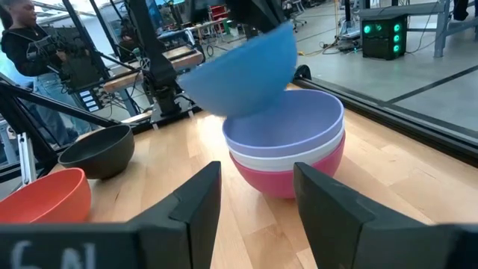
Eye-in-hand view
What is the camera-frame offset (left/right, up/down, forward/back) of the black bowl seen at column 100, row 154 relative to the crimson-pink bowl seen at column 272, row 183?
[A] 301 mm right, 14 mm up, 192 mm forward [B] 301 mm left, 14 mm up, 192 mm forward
[B] 301 mm left, 14 mm up, 192 mm forward
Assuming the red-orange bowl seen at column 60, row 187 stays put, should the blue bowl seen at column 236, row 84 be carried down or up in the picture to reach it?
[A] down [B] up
[A] down
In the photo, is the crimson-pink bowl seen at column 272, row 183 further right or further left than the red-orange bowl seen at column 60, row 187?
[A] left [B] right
[B] right
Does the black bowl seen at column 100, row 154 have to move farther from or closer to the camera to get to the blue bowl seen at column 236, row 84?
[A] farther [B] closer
[B] closer
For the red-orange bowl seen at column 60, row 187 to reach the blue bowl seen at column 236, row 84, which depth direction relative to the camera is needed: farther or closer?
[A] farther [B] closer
[B] closer
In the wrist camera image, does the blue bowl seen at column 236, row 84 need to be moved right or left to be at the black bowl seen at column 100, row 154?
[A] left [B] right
[A] left
